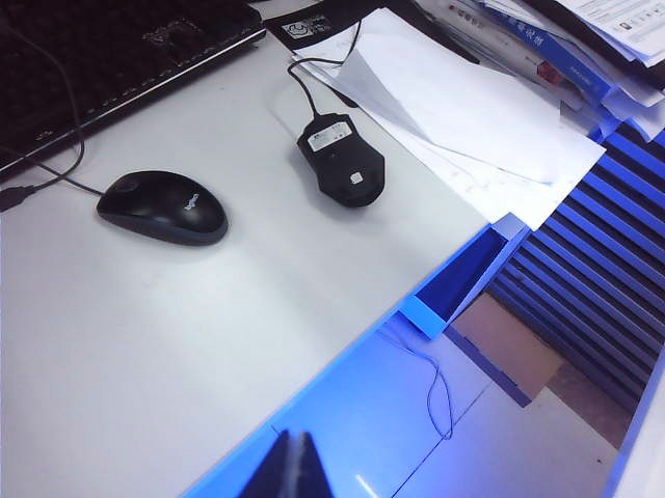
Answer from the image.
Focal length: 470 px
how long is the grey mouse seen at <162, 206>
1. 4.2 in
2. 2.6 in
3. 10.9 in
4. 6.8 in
1

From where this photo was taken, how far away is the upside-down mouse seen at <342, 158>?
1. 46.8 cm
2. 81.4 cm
1

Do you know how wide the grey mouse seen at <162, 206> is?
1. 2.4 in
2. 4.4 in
1

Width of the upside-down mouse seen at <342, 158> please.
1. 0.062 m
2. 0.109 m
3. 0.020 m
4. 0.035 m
1

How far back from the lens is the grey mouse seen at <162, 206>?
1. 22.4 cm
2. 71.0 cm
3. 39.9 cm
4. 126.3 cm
3

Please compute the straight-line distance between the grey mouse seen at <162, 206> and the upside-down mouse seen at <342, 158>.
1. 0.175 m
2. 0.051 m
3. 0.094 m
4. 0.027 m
1

